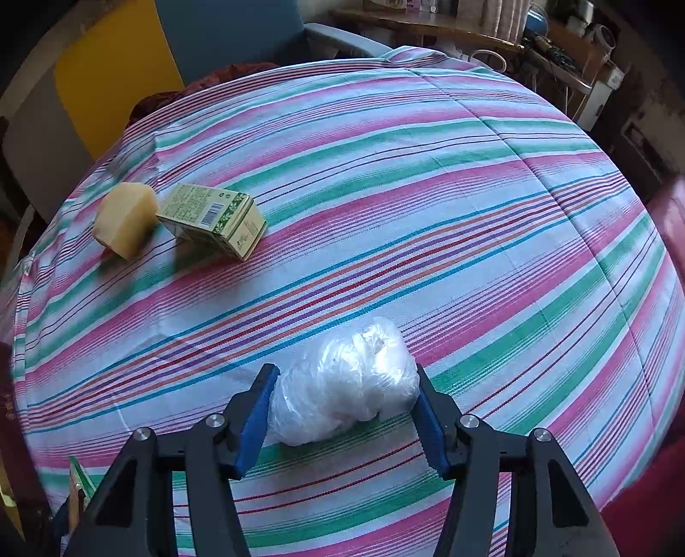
<question>At which pixel can you see the striped tablecloth, and how far away, in m? Write 'None' for anything that's not in the picture.</question>
<answer>(385, 171), 0.171 m</answer>
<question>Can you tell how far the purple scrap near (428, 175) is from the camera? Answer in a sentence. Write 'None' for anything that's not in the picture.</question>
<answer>None</answer>
<question>dist point (380, 415) to point (127, 265)? Tell me briefly.</question>
<answer>approx 0.213 m</answer>
